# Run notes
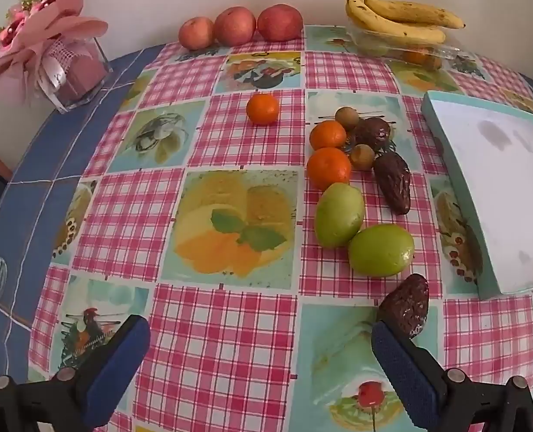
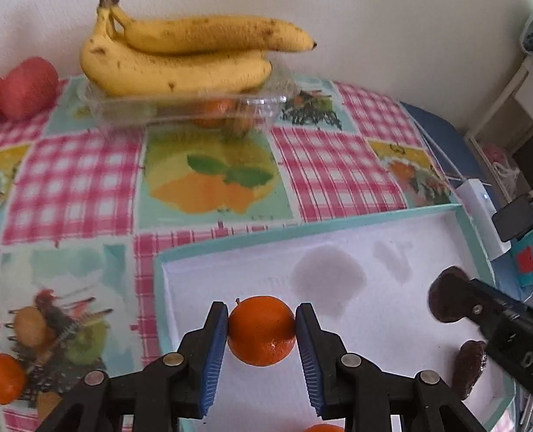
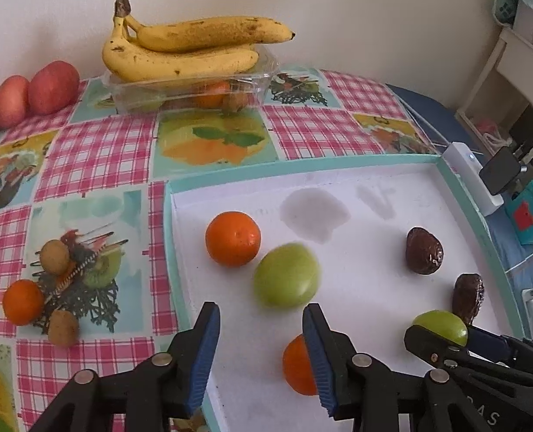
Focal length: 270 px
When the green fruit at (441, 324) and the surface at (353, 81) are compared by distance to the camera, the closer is the green fruit at (441, 324).
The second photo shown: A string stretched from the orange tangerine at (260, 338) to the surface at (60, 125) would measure 27.8 cm.
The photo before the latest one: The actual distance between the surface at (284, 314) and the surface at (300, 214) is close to 10.3 cm.
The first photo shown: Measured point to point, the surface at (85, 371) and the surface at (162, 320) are 14.7 cm apart.
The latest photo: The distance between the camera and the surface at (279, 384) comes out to 14.1 cm.
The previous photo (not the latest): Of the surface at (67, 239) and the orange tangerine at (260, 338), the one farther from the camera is the surface at (67, 239).
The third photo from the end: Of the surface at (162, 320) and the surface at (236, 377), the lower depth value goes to the surface at (236, 377).
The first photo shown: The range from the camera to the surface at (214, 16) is 42.5 cm.
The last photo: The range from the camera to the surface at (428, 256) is 18.0 cm.
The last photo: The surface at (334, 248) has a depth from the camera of 19.9 cm.
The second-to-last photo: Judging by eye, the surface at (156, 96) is 16.9 cm from the camera.
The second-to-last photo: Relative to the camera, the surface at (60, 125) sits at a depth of 20.6 cm.
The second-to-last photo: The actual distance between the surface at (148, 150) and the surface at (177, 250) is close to 11.5 cm.
